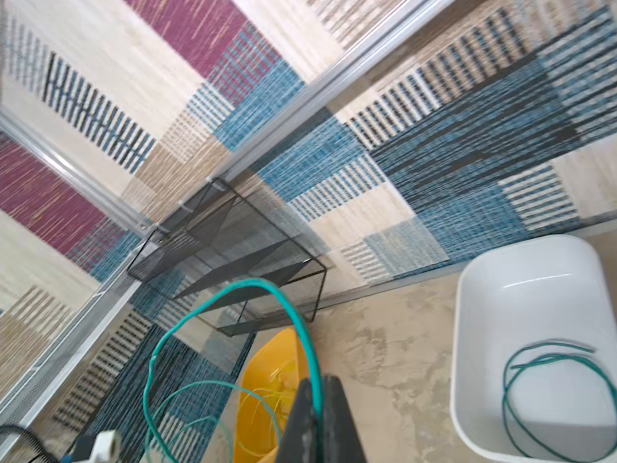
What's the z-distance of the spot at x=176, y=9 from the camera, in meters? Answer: approx. 0.46 meters
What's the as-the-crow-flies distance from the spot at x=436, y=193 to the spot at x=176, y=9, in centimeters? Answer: approx. 47 centimeters
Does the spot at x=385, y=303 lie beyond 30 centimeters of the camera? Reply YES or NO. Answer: YES
